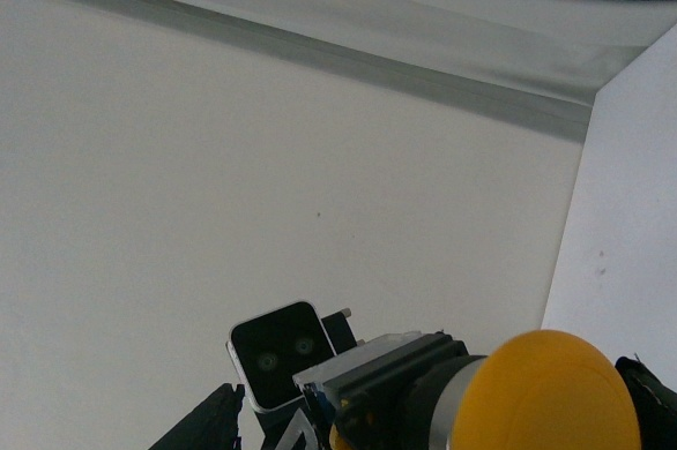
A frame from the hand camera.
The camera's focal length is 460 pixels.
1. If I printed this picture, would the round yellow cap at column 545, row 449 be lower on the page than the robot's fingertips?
yes
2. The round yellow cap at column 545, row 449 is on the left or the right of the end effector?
right
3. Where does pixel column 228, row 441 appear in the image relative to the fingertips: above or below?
below
